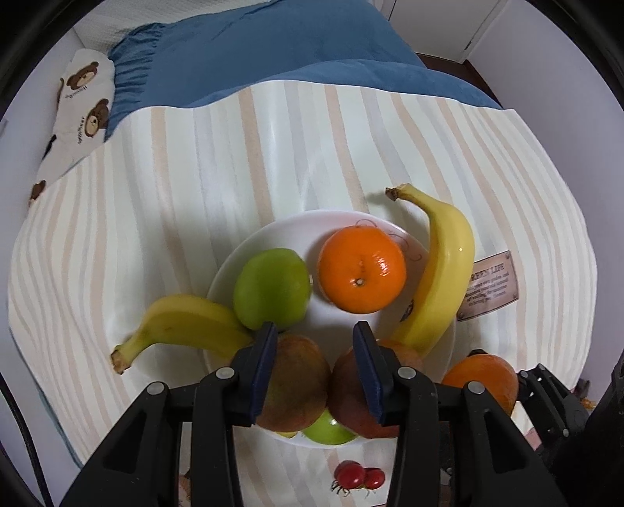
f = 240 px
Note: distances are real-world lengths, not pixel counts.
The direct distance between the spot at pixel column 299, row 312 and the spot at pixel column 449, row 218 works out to eleven centimetres.
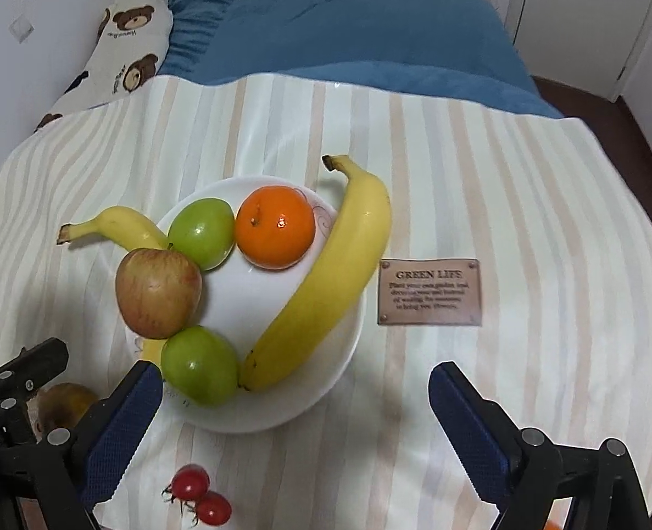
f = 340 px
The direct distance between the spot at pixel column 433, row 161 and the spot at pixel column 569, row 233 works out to thirteen centimetres.
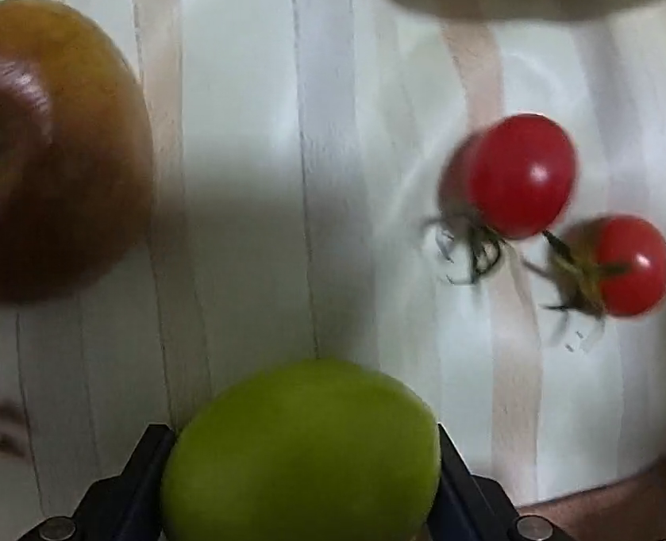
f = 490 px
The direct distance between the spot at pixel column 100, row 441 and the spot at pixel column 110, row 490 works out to two centimetres.
